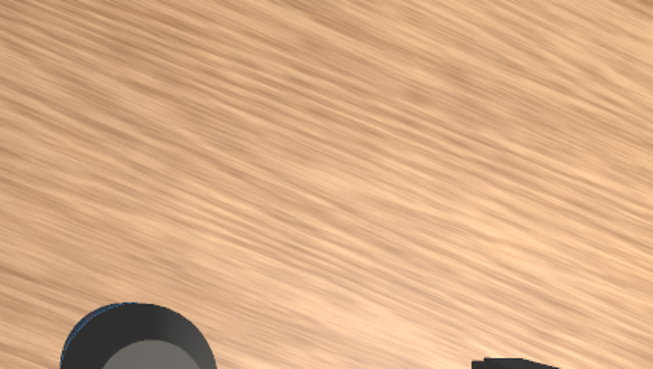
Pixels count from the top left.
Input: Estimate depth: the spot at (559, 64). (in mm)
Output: approx. 433 millimeters
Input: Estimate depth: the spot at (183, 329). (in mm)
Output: approx. 273 millimeters
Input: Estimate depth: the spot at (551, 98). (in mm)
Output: approx. 429 millimeters
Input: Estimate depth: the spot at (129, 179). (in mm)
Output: approx. 370 millimeters
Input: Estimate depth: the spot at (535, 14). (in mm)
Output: approx. 433 millimeters
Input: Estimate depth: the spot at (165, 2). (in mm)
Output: approx. 384 millimeters
